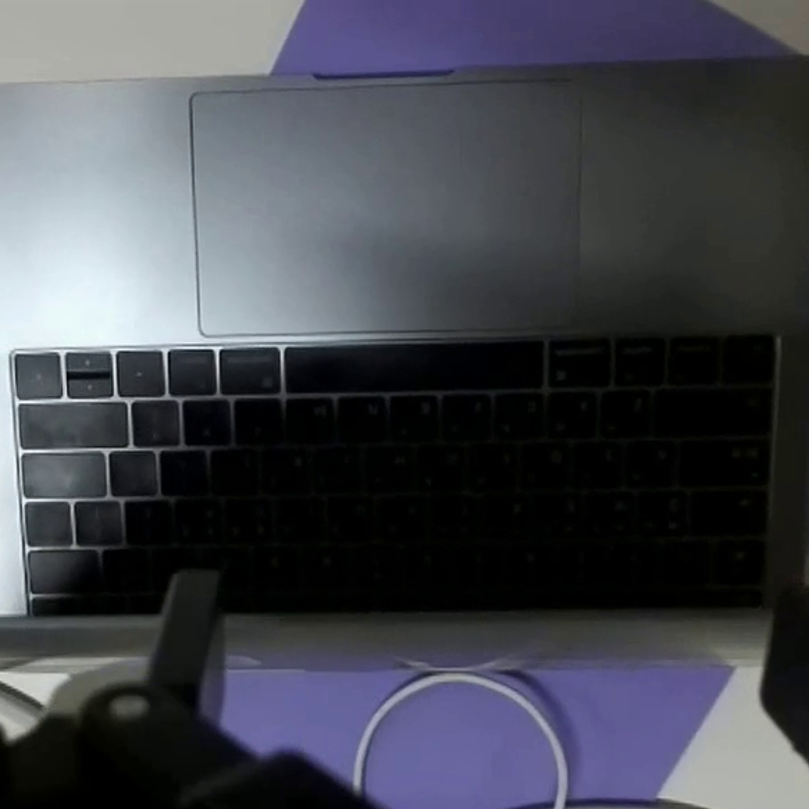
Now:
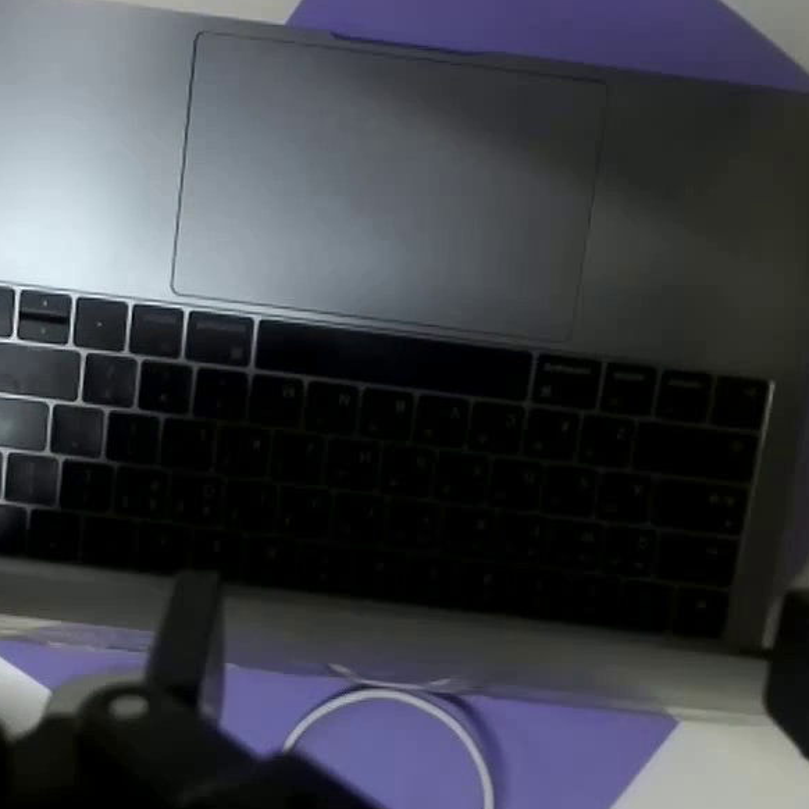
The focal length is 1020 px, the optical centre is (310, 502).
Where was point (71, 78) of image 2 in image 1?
[83, 155]
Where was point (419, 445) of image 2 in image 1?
[448, 442]
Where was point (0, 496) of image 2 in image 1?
[73, 543]
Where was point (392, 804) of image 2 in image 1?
[472, 779]
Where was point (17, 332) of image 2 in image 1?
[67, 392]
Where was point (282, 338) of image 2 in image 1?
[308, 362]
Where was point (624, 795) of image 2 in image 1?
[687, 752]
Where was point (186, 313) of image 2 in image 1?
[217, 352]
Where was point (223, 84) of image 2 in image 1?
[221, 138]
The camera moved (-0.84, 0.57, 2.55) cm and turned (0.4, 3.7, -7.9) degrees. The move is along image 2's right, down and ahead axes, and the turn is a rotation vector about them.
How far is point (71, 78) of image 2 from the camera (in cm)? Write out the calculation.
Match in image 1: (83, 155)
Lens distortion: small
With the camera's turn undone = (83, 155) rotated by (-0.4, -3.7, 7.9) degrees = (64, 125)
Disparity in y = 125 - 78 = 47 px
Pixels from centre = 125 - 502 = -377 px
Depth = (focal length * move down - pixels from centre * move ahead) / disparity = (1020 * 0.57 - (-377) * 2.55) / 47 = (581.4 - (-961.35)) / 47 = 1542.75 / 47 = 32.8 cm
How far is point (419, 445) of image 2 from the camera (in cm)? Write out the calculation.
Match in image 1: (448, 442)
Lens distortion: small
With the camera's turn undone = (448, 442) rotated by (-0.4, -3.7, 7.9) degrees = (388, 464)
Disparity in x = 388 - 419 = -31 px
Pixels from centre = 388 - 310 = 78 px
Depth = (focal length * move right - pixels from centre * move ahead) / disparity = (1020 * (-0.84) - 78 * 2.55) / (-31) = (-856.8 - 198.9) / (-31) = -1055.7 / (-31) = 34.1 cm
